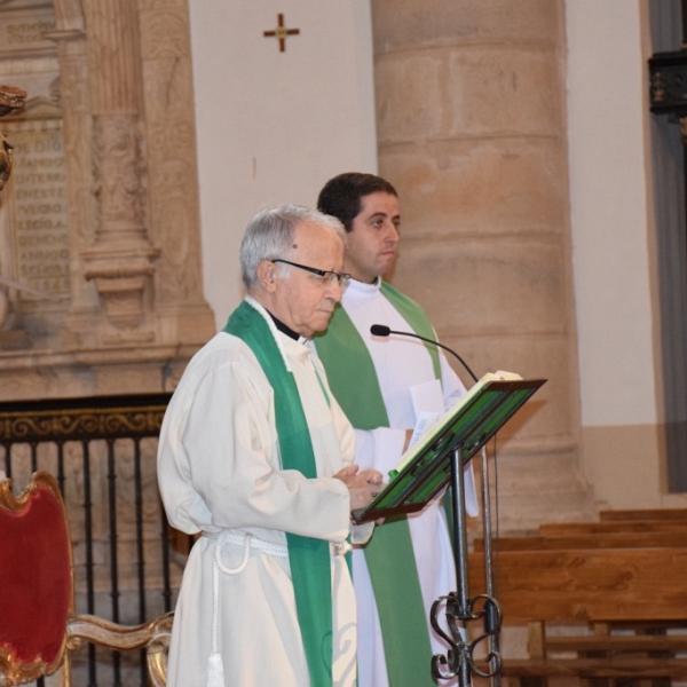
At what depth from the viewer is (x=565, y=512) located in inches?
561

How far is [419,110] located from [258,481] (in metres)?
8.13

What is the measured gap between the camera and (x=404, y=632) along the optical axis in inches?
348

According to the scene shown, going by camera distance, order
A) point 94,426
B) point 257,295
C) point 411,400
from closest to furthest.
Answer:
point 257,295 < point 411,400 < point 94,426

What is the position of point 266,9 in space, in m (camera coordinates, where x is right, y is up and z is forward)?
(-0.42, 1.82, 15.62)

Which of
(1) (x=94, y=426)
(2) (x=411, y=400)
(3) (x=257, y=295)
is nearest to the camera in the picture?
(3) (x=257, y=295)

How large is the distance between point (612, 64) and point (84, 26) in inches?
118

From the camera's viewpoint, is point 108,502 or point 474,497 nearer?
point 474,497

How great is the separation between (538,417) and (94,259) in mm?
2857

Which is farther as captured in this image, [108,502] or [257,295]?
[108,502]

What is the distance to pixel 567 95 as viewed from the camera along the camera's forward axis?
50.5ft

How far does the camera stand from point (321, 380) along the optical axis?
23.4ft

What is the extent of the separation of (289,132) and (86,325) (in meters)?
1.57

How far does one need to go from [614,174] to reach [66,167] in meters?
3.14

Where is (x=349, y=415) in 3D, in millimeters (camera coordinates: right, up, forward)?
(20, -225, 9023)

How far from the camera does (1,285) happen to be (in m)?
16.4

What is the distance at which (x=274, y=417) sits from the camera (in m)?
6.66

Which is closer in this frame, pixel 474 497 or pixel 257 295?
pixel 257 295

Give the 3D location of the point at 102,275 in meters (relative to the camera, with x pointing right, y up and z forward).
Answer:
(-1.31, 0.37, 15.61)

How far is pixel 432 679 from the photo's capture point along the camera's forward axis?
8.87 meters

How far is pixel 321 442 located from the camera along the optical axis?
22.4 ft

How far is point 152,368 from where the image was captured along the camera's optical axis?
51.2ft

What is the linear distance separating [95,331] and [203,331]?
67 cm
